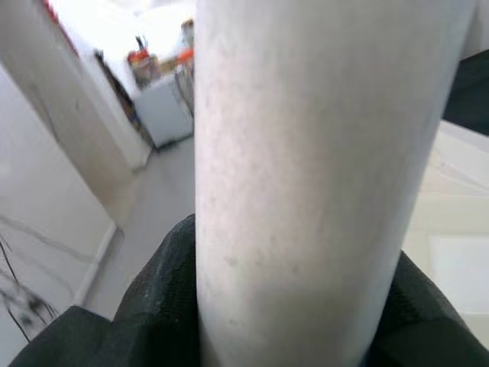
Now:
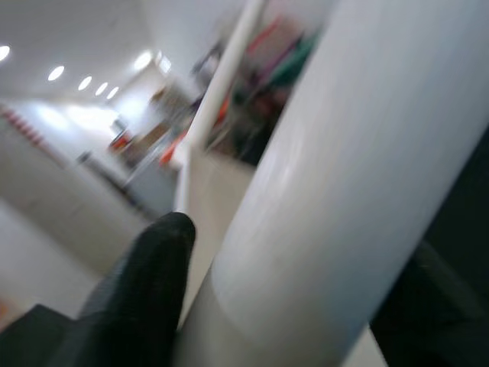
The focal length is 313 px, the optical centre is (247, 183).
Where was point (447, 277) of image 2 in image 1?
on the gripper
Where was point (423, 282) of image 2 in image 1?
on the gripper
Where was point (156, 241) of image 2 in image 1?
on the gripper
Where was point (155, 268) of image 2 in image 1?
on the gripper
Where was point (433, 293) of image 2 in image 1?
on the gripper
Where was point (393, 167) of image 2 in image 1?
out of view
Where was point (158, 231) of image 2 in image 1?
on the gripper
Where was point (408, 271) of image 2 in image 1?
on the gripper
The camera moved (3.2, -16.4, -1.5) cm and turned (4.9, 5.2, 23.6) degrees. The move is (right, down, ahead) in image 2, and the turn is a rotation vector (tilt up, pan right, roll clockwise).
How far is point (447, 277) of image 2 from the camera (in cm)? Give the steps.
In image 1: it moves with the camera, so can't triangulate
Depth by eye ≈ 6.2 cm
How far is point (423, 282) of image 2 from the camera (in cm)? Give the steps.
In image 1: it moves with the camera, so can't triangulate
Depth by eye ≈ 6.3 cm
